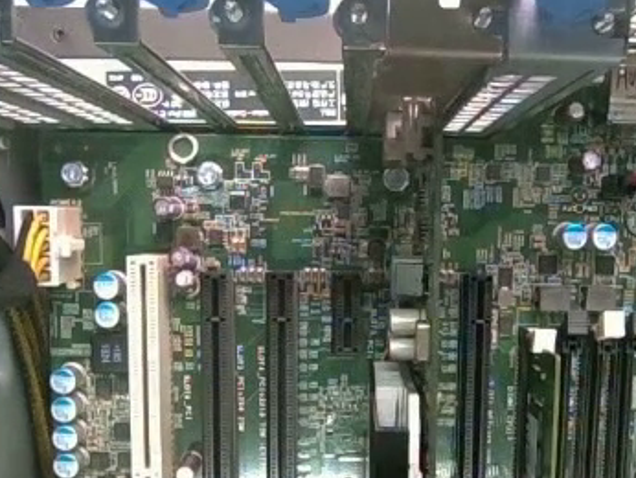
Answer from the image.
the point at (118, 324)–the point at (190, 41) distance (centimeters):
12.4
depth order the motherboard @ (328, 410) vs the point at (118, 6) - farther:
motherboard @ (328, 410)
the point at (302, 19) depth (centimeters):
11.9
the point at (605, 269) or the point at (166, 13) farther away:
point at (605, 269)
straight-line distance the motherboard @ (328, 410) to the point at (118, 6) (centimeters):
14.7
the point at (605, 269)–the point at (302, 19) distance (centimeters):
15.1
